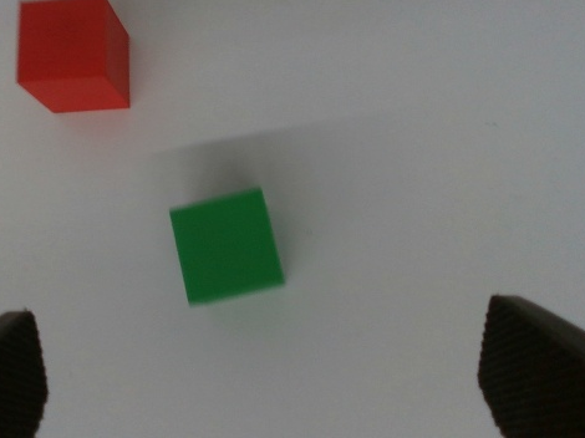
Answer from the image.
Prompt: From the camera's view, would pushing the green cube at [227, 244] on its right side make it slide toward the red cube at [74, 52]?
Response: yes

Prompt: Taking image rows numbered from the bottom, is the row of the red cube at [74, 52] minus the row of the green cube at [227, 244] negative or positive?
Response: positive

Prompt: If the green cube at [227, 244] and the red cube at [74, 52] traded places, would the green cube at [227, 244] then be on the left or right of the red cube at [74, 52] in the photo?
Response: left

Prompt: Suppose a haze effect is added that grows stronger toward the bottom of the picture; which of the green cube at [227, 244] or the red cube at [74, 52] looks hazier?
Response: the green cube

